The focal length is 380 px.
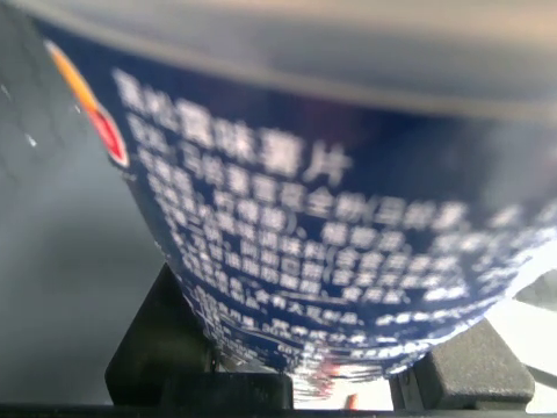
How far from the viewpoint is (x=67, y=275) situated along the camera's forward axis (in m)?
0.252

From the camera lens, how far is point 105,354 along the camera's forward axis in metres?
0.225

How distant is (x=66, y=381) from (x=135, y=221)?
0.398ft

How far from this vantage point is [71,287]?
24.8 centimetres

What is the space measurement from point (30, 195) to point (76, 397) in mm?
159

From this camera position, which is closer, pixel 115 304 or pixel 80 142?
pixel 115 304

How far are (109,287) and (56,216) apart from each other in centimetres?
7.4

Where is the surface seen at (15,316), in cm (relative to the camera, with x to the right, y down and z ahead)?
(-16.4, 6.7, 22.8)

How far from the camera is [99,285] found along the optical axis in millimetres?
253

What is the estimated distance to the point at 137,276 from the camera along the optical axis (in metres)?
0.263

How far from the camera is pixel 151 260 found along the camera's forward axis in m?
0.274

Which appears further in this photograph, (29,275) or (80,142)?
(80,142)

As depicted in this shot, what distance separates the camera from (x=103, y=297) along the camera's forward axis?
0.816ft

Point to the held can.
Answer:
(359,232)

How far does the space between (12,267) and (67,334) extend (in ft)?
0.213

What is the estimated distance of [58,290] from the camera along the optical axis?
24.5cm

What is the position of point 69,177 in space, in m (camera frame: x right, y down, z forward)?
(-0.168, -0.026, 0.297)
